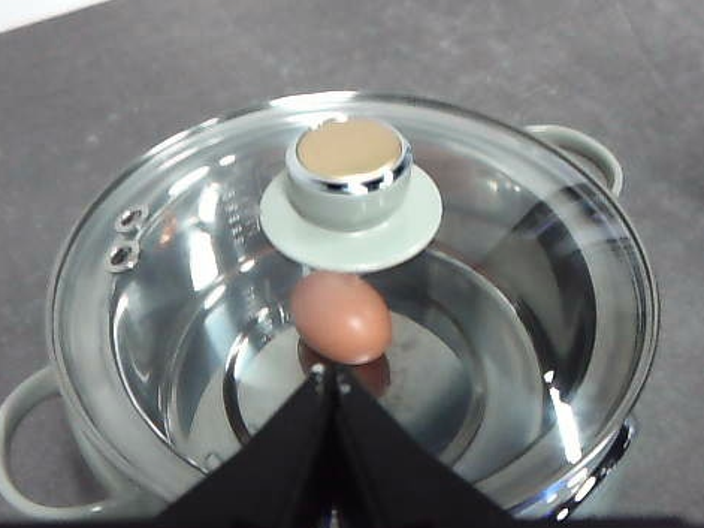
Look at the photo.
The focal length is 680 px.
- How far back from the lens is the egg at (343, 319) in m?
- approx. 0.282 metres
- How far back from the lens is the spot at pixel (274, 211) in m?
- approx. 0.265 metres
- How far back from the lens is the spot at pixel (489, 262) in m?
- approx. 0.360 metres
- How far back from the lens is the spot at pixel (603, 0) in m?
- approx. 0.653 metres
